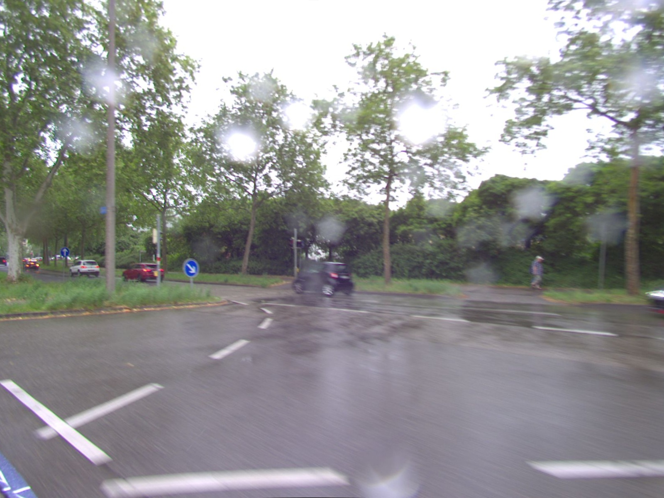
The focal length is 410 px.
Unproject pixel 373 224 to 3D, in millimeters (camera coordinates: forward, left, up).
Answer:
(29689, -2922, 1694)

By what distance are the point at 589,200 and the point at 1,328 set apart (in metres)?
22.2

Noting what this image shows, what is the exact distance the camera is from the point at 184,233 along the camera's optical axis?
139ft

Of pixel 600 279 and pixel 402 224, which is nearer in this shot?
pixel 600 279

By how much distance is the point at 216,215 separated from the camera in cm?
3766

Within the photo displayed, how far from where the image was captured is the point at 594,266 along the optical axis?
21249 mm

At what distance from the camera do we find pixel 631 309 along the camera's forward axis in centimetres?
1396

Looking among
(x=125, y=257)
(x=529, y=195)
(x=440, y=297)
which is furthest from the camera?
(x=125, y=257)

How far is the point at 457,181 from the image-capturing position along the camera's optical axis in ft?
67.9

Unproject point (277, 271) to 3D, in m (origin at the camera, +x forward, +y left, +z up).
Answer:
(35.11, 4.72, -1.85)

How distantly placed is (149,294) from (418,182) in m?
15.1

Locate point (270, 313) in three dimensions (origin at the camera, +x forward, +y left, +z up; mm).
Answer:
(11513, 1718, -1756)

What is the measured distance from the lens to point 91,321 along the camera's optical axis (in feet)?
37.5

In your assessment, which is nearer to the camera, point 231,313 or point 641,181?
point 231,313

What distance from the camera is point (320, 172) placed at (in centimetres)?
2695

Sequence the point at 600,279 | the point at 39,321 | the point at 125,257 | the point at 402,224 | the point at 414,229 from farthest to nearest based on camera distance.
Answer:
the point at 125,257, the point at 402,224, the point at 414,229, the point at 600,279, the point at 39,321

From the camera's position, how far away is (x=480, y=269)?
950 inches

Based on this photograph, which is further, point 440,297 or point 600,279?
point 600,279

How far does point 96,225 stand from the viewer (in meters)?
54.2

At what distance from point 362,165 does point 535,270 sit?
9.98 meters

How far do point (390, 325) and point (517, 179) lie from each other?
37.9ft

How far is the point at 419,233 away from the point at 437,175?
9229 mm

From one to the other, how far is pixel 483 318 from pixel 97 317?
19801 mm
